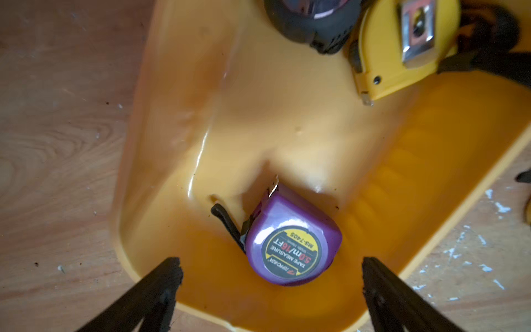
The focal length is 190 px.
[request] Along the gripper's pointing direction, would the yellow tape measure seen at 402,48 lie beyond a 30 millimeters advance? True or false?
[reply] true
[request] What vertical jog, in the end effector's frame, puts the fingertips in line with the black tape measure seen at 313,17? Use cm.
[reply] 10.7 centimeters up
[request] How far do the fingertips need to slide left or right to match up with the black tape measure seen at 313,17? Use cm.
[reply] 2.4 centimeters to the right
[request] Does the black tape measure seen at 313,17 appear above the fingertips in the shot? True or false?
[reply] true
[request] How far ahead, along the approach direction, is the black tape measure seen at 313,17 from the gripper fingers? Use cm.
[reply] 5.6 centimeters
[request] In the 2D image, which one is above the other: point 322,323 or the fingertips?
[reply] the fingertips
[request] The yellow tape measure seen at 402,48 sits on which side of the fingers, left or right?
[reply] right
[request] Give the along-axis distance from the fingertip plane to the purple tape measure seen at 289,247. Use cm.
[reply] 3.8 centimeters
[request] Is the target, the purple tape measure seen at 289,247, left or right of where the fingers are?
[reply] right
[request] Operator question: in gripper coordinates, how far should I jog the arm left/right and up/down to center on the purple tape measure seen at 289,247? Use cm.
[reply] 1.8 centimeters to the right, then 3.1 centimeters down
